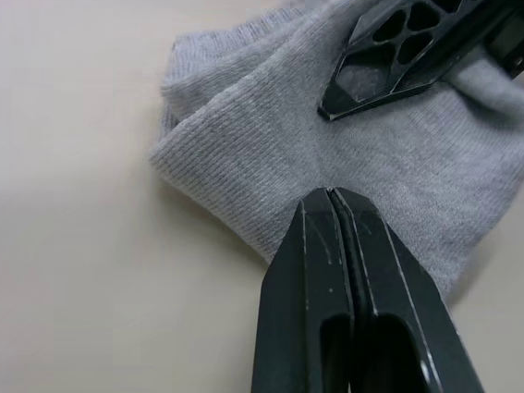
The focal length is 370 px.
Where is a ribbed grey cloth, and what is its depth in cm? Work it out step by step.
Position in the image: (441, 157)
Opposite edges: (230, 30), (486, 232)
Apparent span = sqrt((486 - 230)^2 + (232 - 30)^2) = 326 px
Real span: about 10.5 cm
Depth = focal length * real span / apparent span = 370 * 10.5 / 326 = 11.9 cm
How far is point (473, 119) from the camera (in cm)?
11.9
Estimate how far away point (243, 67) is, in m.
0.102
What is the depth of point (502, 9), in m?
0.117
